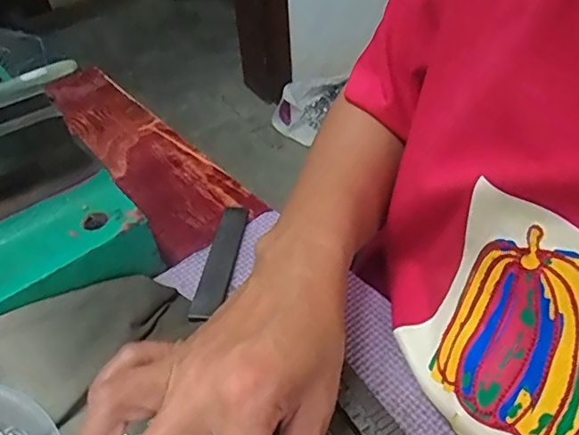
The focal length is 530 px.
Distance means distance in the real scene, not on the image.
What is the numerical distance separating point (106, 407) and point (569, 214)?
195 mm

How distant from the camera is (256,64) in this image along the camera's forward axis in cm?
170.3

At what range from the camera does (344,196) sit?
0.299 metres

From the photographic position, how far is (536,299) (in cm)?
22.8

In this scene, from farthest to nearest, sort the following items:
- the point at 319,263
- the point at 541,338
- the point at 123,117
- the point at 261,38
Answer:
the point at 261,38
the point at 123,117
the point at 319,263
the point at 541,338

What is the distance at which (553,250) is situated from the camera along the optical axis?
8.58 inches

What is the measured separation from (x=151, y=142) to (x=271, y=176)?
49.00 inches

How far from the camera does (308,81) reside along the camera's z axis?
1.735 m

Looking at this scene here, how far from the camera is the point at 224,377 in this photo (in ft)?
0.691

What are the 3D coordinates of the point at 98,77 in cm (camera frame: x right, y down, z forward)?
(-19.4, -14.1, 54.1)

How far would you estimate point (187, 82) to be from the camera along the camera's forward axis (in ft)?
7.176

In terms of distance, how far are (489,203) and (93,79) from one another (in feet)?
1.436

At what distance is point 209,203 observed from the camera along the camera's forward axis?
40.9cm

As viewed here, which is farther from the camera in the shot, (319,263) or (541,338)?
(319,263)

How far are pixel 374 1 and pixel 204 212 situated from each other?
146.4 cm

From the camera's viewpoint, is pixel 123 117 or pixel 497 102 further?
pixel 123 117

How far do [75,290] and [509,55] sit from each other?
0.839 ft

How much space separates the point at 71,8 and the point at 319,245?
249.9 cm

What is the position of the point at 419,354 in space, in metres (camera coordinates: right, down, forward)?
(0.070, 0.073, 0.285)

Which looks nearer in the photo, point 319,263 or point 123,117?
point 319,263

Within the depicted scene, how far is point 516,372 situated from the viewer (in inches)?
9.21

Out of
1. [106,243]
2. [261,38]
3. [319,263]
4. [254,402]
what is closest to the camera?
[254,402]

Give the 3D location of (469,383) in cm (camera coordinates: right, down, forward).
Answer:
(8.5, 7.8, 25.2)
